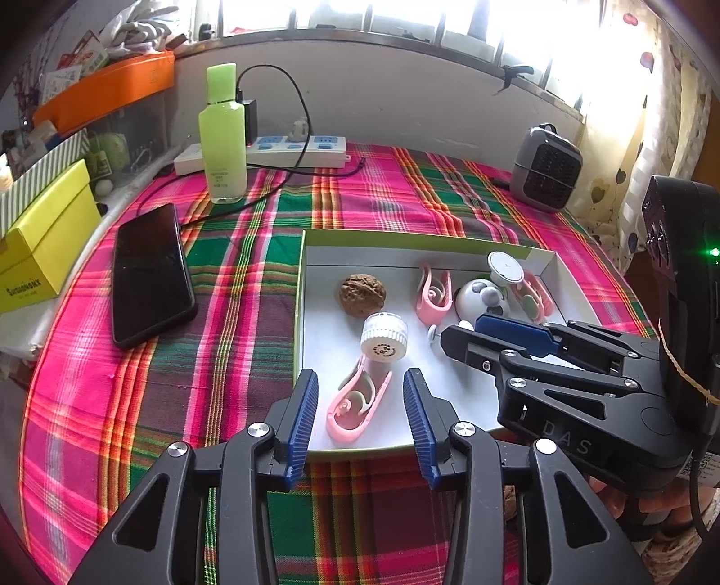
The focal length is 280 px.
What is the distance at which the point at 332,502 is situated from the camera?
11.5cm

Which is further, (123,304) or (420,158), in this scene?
(420,158)

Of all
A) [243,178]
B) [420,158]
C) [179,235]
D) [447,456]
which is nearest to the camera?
[447,456]

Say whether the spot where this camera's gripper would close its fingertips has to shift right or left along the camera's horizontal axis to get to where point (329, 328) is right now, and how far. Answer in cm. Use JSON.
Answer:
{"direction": "left", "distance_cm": 2.0}

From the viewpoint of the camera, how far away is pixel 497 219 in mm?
310

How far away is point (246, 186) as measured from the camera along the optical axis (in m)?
0.295

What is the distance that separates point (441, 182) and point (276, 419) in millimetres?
379

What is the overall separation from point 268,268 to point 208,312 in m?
0.058

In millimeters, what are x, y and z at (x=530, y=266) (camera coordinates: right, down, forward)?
(168, -39, 235)

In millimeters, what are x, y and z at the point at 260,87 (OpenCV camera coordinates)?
(-186, -407, 373)

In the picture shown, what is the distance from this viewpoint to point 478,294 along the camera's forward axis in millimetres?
189

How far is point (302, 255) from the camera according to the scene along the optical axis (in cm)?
17.6

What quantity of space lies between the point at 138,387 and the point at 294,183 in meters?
0.268

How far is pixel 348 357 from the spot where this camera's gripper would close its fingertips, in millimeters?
38

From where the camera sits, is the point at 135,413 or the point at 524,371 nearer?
the point at 524,371

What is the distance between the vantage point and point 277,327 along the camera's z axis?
0.176 m

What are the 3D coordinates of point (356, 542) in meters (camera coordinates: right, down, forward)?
(-0.002, 0.119, 0.102)

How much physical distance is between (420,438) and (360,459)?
0.058 m

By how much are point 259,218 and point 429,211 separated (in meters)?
0.181

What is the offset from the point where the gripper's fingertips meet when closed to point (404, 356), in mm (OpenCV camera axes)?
(28, -3, 43)

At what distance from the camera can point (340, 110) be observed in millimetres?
434

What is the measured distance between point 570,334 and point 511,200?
32.8 centimetres

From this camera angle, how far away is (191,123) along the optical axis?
38.9cm

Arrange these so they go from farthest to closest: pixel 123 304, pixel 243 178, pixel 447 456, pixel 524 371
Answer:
pixel 243 178 > pixel 123 304 > pixel 524 371 > pixel 447 456

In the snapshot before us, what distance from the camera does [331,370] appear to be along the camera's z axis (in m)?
0.161

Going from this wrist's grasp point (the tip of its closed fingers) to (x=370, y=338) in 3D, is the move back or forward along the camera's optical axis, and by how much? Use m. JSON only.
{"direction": "forward", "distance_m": 0.021}
